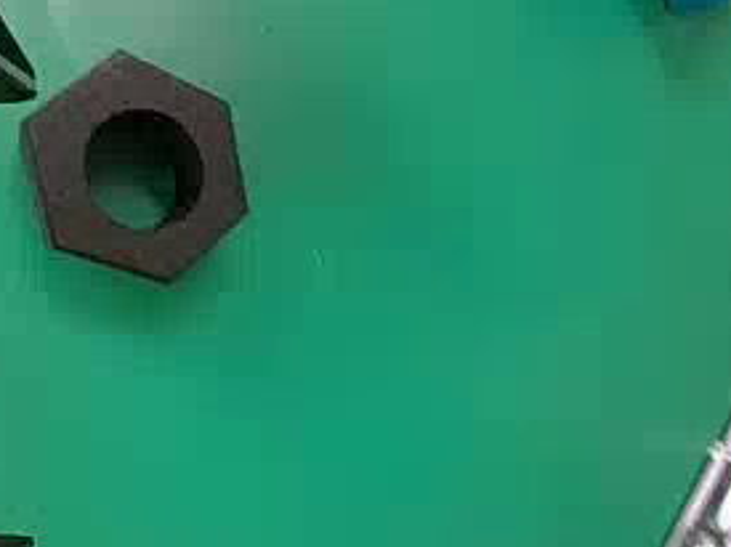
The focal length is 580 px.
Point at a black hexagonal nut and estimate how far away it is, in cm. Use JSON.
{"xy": [128, 86], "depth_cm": 24.0}
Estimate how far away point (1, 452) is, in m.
0.280
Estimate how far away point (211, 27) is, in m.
0.305
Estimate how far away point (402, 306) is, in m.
0.380
